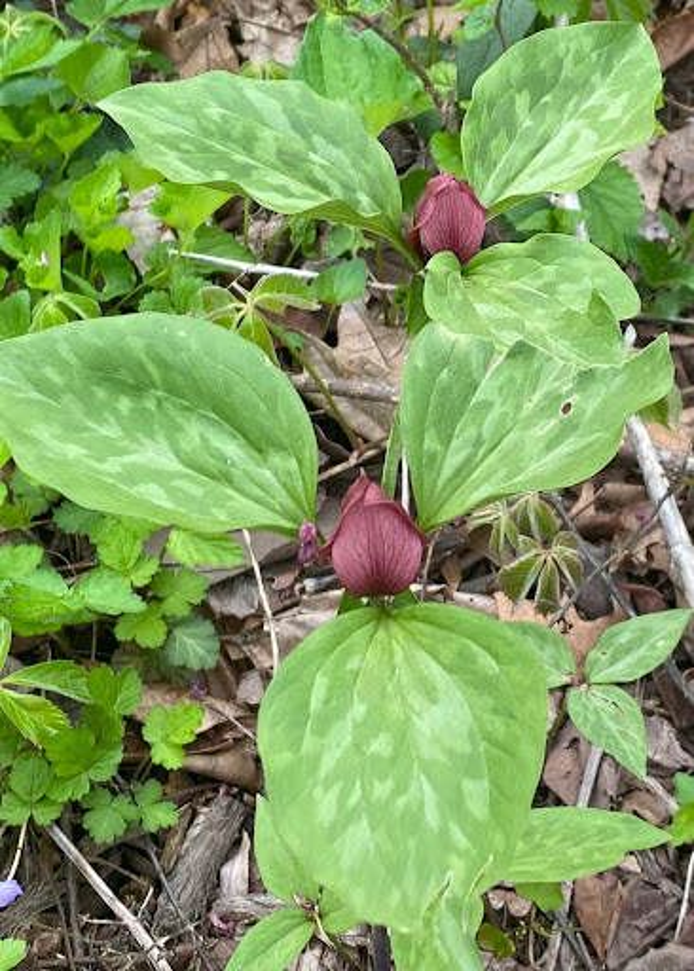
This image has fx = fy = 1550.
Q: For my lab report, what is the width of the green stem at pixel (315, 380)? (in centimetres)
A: 0.2
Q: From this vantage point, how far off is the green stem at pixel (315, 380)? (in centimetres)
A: 52.3
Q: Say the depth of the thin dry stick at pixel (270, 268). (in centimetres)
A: 57.4
